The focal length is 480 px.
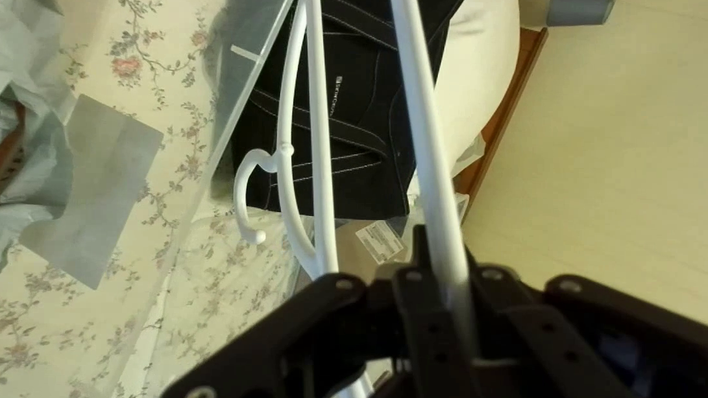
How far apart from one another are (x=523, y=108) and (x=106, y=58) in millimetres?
1629

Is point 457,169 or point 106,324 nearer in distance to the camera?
point 106,324

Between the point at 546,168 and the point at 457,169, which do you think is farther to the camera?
the point at 546,168

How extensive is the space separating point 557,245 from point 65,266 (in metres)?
1.697

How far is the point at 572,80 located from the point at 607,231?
1.869 ft

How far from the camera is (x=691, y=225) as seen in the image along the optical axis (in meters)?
1.589

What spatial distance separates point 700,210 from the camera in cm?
157.9

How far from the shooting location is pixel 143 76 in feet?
1.954

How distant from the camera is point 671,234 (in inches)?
63.52

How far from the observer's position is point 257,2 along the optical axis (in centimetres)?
70.0

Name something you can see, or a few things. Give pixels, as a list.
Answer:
- white triangular plastic hanger (320, 109)

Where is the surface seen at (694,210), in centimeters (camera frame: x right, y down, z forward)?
(112.2, 4.0, 158.7)

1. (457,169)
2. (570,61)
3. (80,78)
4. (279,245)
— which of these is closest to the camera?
(80,78)

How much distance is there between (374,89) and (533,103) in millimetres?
1226

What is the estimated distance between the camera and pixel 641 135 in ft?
5.470

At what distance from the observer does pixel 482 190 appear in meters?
1.929

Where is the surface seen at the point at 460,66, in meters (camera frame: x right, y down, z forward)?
(0.231, -0.289, 1.037)

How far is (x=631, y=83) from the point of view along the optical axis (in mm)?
1689
